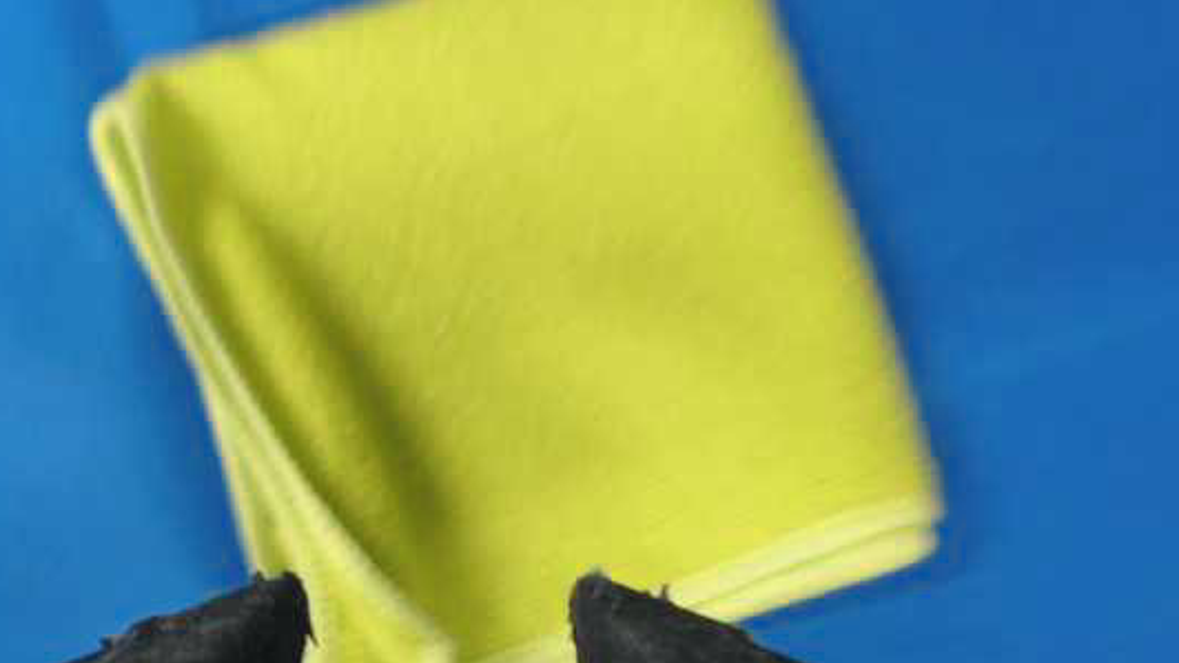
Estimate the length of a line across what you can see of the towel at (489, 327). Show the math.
Physical size ≈ 14.4 cm
Edges: (210, 416), (848, 213)
Apparent size = √((848 - 210)² + (416 - 213)²) = 670 px
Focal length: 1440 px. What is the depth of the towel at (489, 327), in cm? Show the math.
Depth = focal length × physical size / apparent size = 1440 × 14.4 / 670 = 30.9 cm
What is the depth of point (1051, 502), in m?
0.30
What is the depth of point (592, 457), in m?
0.31
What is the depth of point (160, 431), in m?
0.32
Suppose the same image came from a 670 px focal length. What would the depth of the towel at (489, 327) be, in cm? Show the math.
Depth = focal length × physical size / apparent size = 670 × 14.4 / 670 = 14.4 cm
